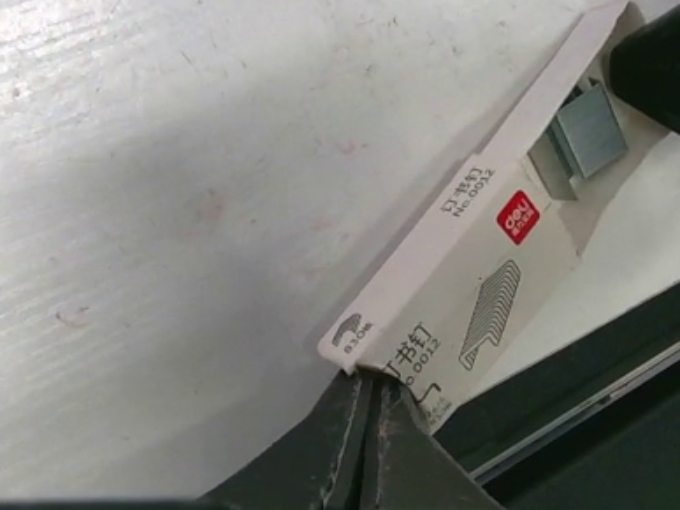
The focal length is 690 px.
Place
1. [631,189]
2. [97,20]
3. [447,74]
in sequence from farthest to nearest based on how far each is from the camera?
[631,189]
[447,74]
[97,20]

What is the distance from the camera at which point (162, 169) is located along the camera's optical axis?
0.446 ft

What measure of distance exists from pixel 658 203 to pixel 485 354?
0.07 m

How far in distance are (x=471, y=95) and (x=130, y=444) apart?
103mm

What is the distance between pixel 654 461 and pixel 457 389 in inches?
3.61

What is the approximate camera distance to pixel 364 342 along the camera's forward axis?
13.0 cm

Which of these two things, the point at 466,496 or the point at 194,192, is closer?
the point at 466,496

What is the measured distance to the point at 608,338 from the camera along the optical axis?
18.0cm

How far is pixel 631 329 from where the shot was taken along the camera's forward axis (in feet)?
0.60

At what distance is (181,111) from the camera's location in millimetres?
136

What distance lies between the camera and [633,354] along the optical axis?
18.6 cm

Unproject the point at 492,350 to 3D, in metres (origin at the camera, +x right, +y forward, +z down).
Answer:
(0.031, 0.139, 0.020)

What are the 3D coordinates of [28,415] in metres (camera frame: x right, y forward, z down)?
(-0.059, 0.135, 0.031)

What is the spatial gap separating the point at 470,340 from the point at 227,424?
0.05 m

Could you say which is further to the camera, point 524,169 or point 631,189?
point 631,189

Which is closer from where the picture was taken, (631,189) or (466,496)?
(466,496)

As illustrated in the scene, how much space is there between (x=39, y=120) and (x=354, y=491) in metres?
0.09

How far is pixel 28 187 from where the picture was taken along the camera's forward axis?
0.13 metres

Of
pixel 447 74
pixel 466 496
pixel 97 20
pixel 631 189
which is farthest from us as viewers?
pixel 631 189

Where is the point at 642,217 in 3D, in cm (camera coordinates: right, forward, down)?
(7.8, 17.4, -1.0)

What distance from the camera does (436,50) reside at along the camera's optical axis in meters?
0.15

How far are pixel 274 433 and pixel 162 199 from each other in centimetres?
5.5

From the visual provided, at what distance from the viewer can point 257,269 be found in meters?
0.14
